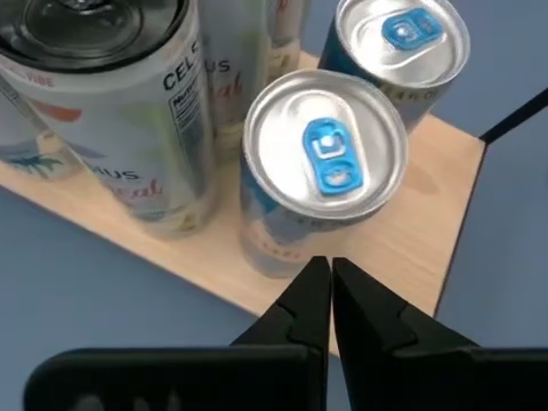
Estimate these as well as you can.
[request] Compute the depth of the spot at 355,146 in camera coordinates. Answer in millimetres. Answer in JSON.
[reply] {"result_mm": 116}
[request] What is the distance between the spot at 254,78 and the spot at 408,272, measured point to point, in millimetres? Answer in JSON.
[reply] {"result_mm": 175}
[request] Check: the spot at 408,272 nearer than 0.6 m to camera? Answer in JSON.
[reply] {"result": true}
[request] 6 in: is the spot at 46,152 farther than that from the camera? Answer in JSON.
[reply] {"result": true}
